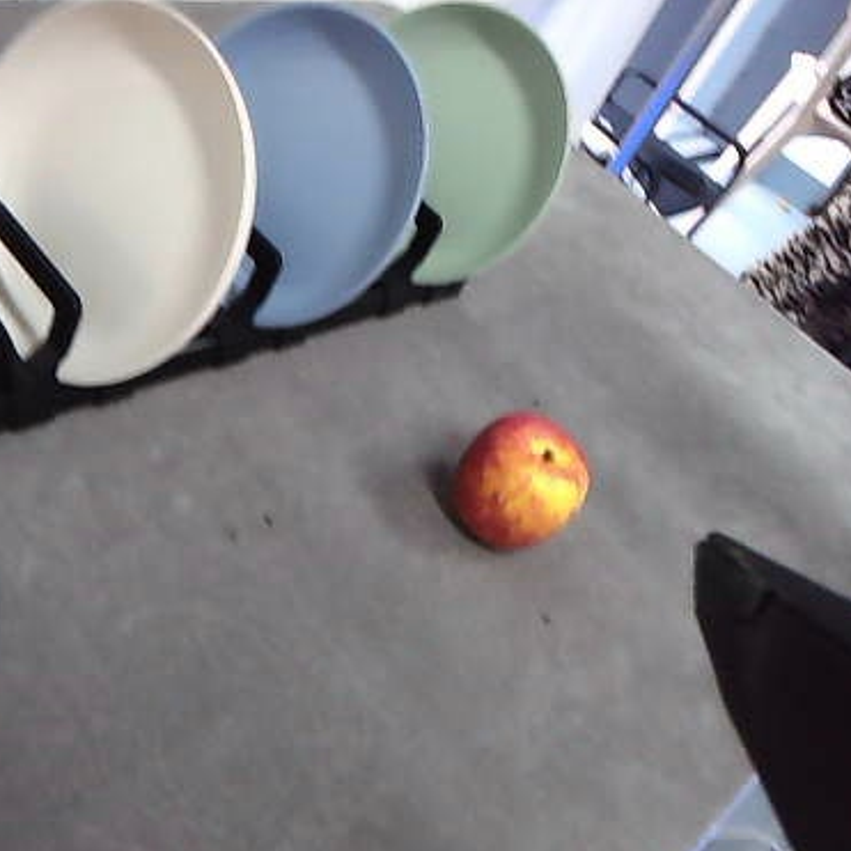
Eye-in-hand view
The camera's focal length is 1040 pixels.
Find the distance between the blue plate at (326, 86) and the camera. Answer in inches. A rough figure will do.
Approximately 25 inches

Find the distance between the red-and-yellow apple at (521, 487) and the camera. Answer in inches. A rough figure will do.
Approximately 22 inches

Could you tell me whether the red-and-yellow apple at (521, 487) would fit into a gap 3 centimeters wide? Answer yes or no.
No

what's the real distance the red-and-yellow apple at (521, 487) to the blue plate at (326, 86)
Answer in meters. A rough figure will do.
Approximately 0.27 meters

